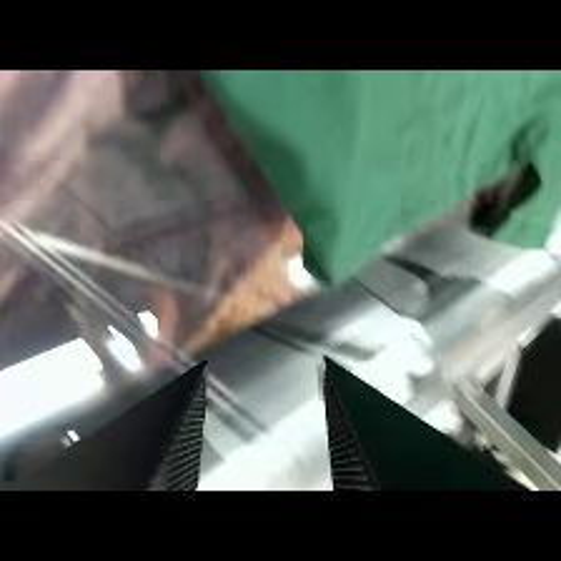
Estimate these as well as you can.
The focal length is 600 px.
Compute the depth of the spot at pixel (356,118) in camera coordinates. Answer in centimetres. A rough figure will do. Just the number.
27

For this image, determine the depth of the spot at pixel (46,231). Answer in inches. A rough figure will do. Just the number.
9

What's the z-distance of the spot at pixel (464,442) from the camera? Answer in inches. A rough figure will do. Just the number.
26

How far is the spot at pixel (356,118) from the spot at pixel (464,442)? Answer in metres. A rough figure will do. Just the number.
0.49

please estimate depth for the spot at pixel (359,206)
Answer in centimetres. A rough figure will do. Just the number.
31

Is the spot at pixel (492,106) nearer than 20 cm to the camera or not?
no

